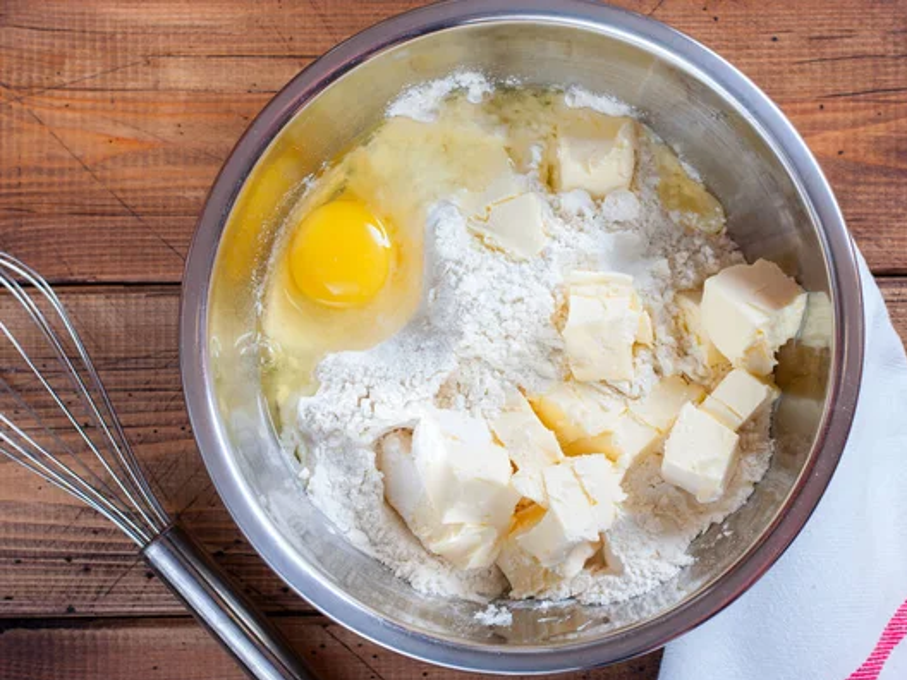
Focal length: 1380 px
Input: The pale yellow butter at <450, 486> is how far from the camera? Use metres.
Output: The pale yellow butter at <450, 486> sits about 0.458 metres away.
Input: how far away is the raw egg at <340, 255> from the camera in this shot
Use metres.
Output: 0.489 metres or so.
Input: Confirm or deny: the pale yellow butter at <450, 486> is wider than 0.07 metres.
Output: nope
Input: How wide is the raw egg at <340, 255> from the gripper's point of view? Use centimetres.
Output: It's about 3.9 centimetres across.
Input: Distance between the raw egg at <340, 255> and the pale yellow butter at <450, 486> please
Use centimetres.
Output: They're about 9.4 centimetres apart.
